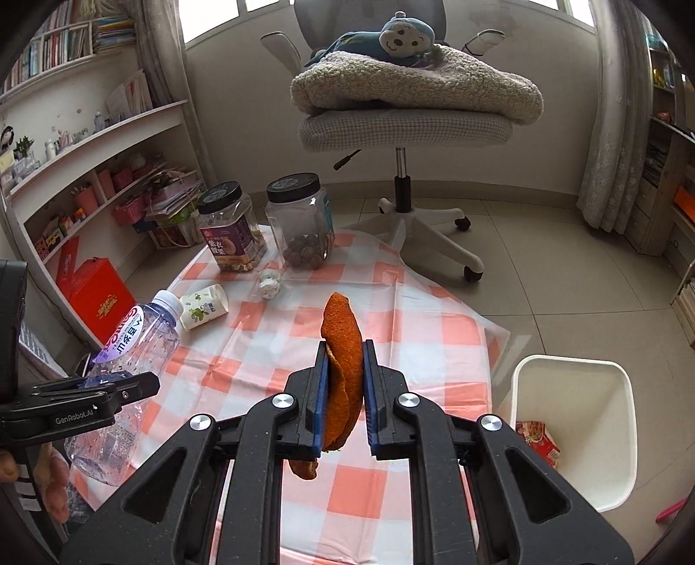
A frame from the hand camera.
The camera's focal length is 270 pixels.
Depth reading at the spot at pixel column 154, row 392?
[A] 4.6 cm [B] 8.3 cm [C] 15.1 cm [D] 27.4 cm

C

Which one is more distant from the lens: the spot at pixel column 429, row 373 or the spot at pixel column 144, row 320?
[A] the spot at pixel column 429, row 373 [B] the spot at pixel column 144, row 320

A

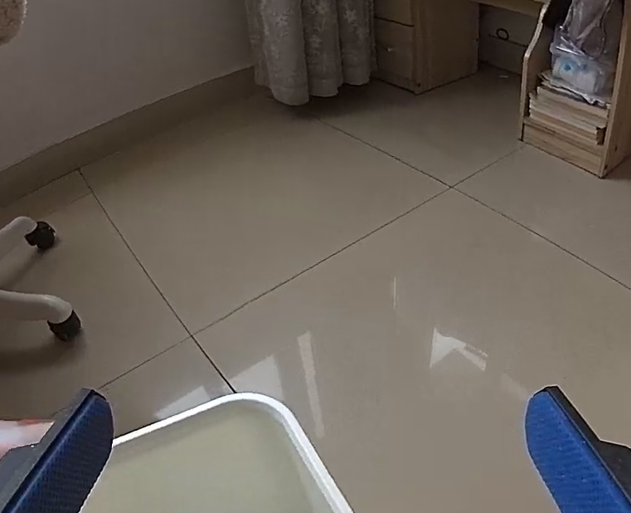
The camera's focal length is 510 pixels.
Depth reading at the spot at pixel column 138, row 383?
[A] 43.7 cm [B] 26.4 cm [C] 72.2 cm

C

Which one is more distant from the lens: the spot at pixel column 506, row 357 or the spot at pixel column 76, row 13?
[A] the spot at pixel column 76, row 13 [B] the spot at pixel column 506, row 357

A

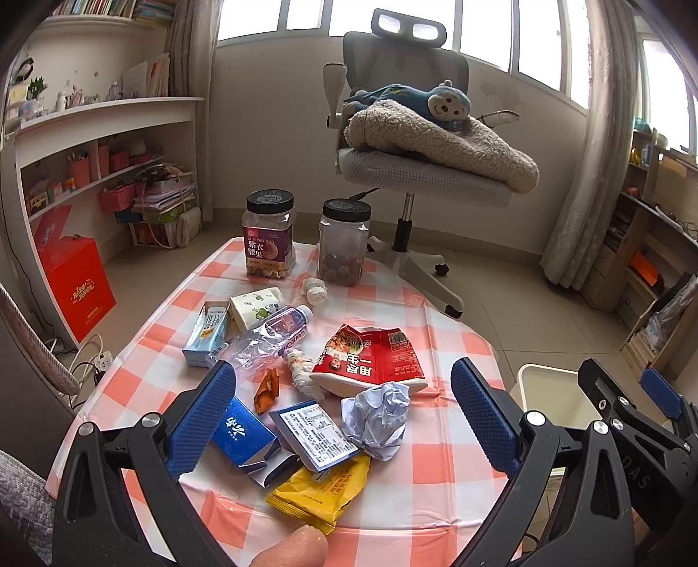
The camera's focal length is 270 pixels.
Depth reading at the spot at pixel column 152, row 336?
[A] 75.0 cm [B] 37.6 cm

B

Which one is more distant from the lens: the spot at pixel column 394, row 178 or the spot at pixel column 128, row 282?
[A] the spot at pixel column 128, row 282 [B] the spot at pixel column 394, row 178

A

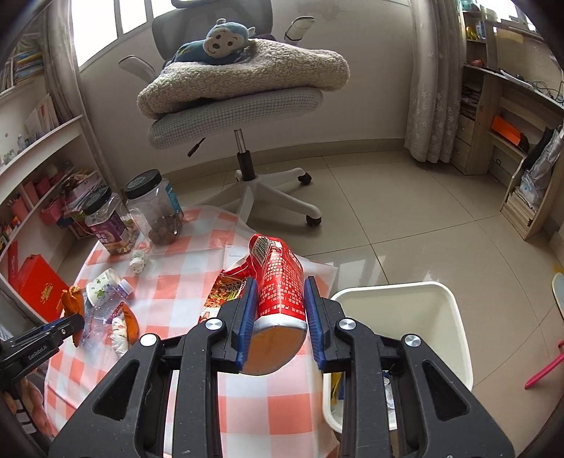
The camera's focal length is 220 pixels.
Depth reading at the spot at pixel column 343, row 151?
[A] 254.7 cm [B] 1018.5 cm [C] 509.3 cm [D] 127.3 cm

D

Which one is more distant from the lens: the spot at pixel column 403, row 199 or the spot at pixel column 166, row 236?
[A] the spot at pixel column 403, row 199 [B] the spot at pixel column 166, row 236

A

